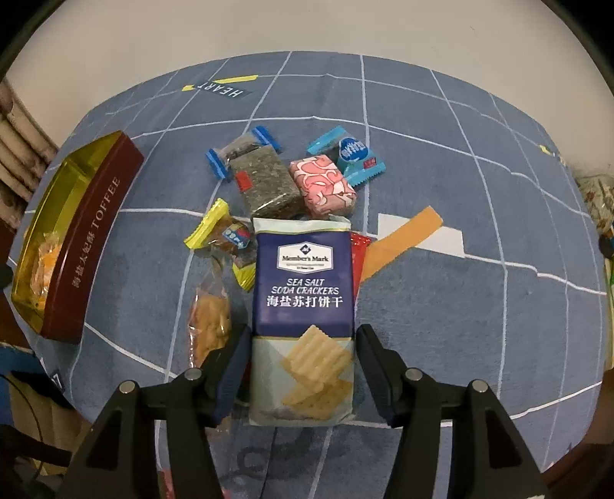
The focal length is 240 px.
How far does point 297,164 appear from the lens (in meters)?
0.157

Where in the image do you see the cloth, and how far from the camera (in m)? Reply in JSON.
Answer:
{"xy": [407, 235], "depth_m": 0.161}

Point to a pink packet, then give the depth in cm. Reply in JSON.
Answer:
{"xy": [326, 187], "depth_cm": 14.9}

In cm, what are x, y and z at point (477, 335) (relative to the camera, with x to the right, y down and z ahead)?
(12.6, 5.0, 13.1)

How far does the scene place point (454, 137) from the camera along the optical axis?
0.198 metres

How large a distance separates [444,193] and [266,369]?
0.192 m

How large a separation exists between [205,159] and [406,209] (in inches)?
7.47

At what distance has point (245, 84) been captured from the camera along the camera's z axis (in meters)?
0.257

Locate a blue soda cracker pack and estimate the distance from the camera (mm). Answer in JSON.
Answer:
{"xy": [302, 308], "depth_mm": 118}

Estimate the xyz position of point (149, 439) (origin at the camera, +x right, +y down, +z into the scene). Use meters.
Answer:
(-0.052, 0.059, 0.050)

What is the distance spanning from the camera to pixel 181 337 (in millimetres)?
145

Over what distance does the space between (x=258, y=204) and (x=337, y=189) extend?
0.052 meters

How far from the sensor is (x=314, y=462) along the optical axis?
112 mm

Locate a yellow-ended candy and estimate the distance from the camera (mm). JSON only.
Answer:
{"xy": [225, 238], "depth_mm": 144}

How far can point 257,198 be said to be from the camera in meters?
0.149

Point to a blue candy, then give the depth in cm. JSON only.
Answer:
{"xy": [350, 154], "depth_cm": 15.9}

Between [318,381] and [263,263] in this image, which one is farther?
[263,263]

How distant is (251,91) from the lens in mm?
246

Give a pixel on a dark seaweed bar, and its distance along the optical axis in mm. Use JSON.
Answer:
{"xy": [265, 179], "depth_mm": 154}

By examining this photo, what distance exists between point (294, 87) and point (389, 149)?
0.529ft

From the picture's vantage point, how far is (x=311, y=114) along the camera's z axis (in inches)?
8.46

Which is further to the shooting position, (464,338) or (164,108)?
(164,108)

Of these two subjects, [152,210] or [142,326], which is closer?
[142,326]
